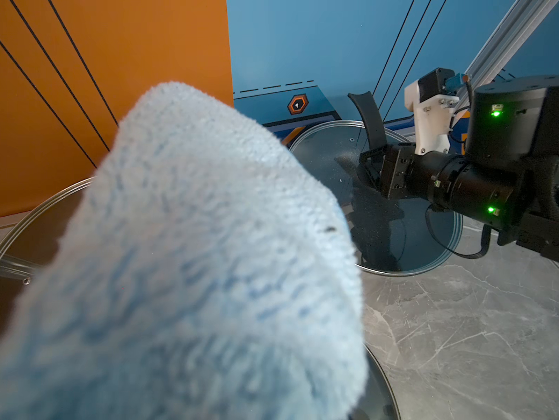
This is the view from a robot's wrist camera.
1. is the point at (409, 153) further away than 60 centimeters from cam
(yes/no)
no
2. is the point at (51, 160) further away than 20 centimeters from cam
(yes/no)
yes
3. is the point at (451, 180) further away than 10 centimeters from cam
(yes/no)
yes
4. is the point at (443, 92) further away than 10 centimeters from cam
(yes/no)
yes
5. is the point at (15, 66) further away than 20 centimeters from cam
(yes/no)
yes
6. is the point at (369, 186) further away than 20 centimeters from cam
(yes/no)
yes
